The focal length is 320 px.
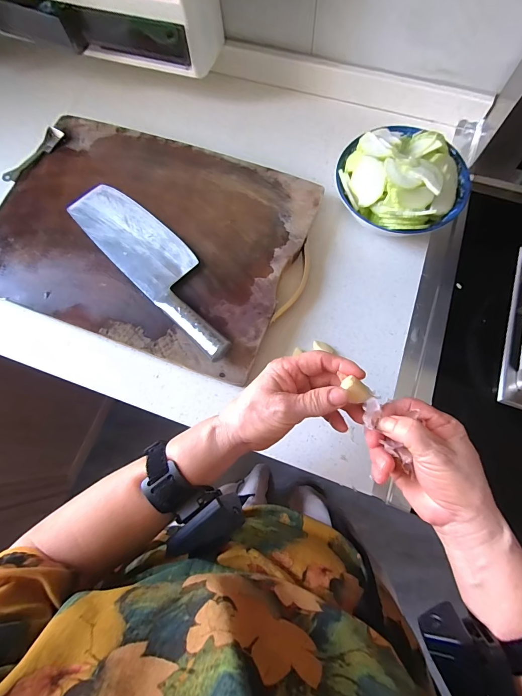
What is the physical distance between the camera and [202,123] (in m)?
0.536

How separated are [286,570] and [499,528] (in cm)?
18.0

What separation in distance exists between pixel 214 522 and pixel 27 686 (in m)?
0.148

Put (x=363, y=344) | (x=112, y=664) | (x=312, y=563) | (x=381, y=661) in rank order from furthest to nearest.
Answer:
(x=363, y=344), (x=312, y=563), (x=381, y=661), (x=112, y=664)

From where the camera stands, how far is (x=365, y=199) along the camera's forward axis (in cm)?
43.8

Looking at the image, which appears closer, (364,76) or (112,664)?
(112,664)

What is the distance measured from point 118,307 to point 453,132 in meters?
0.593

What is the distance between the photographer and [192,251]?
431 millimetres

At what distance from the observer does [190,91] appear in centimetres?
54.1

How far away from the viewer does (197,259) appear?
428 mm

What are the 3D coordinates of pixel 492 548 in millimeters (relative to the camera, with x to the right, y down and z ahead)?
(170, 148, 238)

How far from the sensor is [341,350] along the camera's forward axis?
43.5 cm

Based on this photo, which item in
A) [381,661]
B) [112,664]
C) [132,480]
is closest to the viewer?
[112,664]

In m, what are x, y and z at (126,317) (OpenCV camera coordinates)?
(-0.170, -0.039, 0.411)

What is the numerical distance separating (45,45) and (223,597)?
0.835 metres

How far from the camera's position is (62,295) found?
0.421 m

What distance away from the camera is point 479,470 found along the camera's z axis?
9.84 inches

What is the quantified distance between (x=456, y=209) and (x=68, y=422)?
100.3 cm

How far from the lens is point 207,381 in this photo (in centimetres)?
42.8

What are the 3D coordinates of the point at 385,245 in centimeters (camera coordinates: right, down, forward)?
(18.3, -15.1, 47.8)

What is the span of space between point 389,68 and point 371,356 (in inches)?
17.89

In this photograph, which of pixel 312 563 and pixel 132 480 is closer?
pixel 132 480

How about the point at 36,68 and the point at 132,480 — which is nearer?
the point at 132,480
